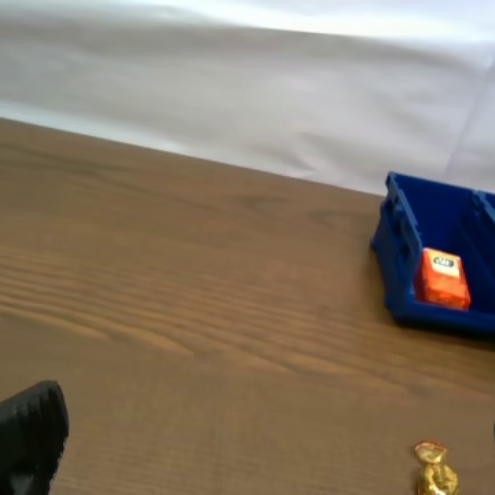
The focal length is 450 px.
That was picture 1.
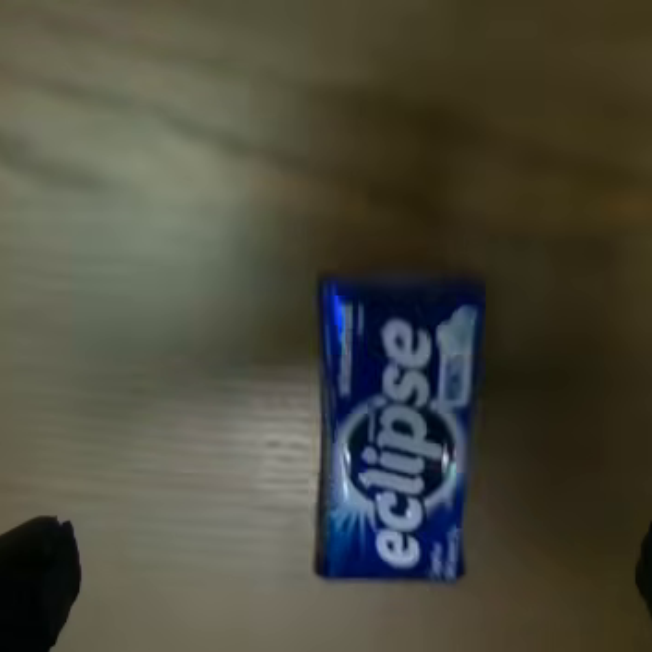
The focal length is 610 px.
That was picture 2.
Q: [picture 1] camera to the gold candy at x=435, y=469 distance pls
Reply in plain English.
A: The distance between the lens and the gold candy at x=435, y=469 is 0.268m.
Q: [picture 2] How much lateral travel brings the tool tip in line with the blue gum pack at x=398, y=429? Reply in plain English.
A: Compared with the fingertips, the blue gum pack at x=398, y=429 sits off to the side by 0.007m to the right.
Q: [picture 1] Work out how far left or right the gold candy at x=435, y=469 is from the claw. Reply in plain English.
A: The arm's lateral step to align the jaws with the gold candy at x=435, y=469 is 0.091m to the right.
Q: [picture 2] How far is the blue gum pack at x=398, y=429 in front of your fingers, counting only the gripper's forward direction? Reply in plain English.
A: Looking down the gripper's axis, the fingertips are behind the blue gum pack at x=398, y=429 by 0.044m.
